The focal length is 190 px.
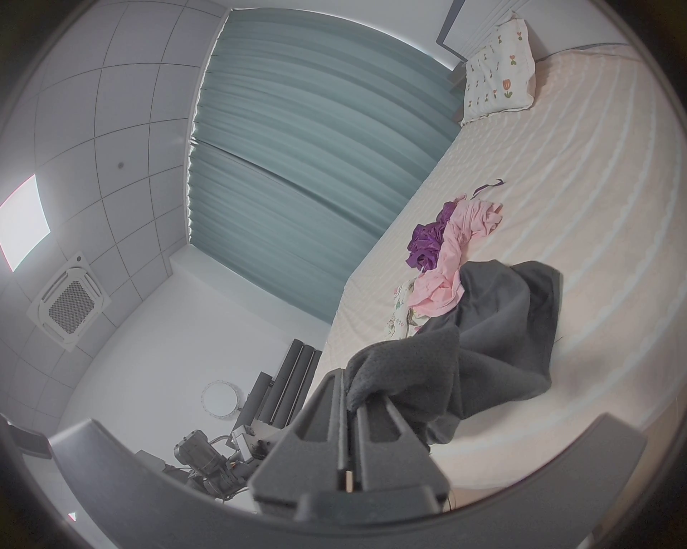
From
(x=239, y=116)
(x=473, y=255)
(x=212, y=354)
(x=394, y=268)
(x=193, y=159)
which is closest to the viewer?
(x=473, y=255)

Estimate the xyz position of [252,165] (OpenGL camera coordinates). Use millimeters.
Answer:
(-947, 1141, -1649)

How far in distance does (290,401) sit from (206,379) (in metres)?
1.18

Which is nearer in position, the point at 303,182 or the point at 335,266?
the point at 303,182

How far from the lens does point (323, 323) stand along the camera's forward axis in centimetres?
291.0

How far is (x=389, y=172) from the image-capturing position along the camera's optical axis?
145.6cm

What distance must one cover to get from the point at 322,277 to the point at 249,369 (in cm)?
166.1

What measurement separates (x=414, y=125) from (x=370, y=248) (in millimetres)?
1223

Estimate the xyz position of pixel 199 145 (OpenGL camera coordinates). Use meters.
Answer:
(-1.702, 1.537, -1.564)

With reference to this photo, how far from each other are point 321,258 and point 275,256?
639 millimetres

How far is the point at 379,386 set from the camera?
0.07 metres

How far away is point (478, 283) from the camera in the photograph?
1.115 feet

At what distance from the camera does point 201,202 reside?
6.737 feet

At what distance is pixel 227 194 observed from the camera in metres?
1.91

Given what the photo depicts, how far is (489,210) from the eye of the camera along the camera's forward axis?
1.263 ft

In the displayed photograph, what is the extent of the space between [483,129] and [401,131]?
2.688 ft

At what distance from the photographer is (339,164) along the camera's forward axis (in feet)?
4.94

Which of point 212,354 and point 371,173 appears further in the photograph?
point 212,354

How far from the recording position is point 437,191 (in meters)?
0.84

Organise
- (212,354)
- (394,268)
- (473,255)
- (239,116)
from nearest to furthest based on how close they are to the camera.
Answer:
(473,255) → (394,268) → (239,116) → (212,354)

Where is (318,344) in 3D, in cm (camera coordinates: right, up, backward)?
(-37.1, -104.1, -267.2)

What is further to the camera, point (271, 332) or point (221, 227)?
point (271, 332)

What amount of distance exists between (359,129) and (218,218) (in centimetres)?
205.0
